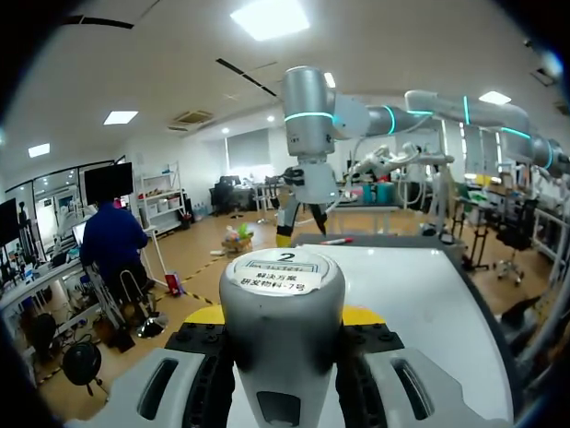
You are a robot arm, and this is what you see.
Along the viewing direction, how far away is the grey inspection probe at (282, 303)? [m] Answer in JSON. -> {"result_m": 0.06}
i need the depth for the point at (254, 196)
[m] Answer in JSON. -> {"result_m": 5.31}
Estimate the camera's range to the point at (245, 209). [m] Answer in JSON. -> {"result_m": 5.57}
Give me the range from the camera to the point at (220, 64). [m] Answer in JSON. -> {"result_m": 1.84}
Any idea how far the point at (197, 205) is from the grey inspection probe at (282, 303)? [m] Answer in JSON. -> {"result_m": 5.73}
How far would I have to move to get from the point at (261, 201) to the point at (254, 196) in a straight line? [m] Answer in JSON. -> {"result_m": 0.32}
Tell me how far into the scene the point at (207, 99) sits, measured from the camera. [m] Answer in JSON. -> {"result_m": 2.90}
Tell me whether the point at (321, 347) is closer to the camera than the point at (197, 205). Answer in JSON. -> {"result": true}
